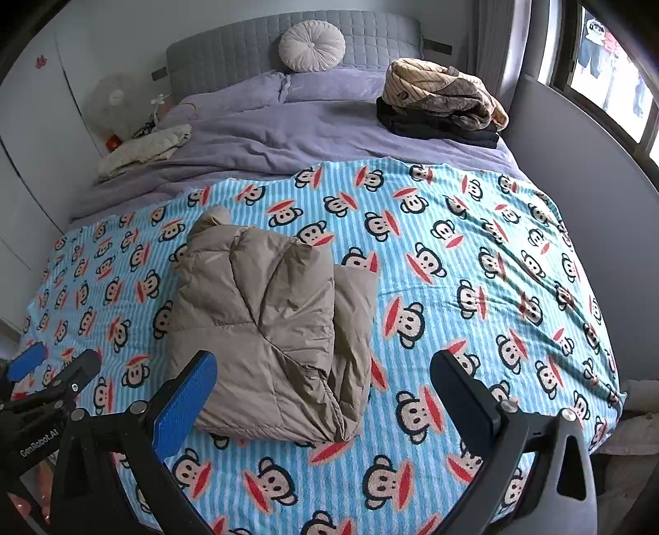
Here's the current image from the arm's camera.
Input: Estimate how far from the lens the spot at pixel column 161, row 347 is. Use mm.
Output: 387 mm
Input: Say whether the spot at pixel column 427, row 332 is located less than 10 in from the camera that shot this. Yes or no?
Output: No
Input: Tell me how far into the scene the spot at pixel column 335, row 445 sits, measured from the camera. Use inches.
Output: 12 in
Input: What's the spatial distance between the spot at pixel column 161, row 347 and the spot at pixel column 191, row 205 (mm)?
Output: 373 mm
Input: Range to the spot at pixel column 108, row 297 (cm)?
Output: 45 cm
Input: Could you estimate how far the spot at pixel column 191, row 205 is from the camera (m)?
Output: 0.57 m
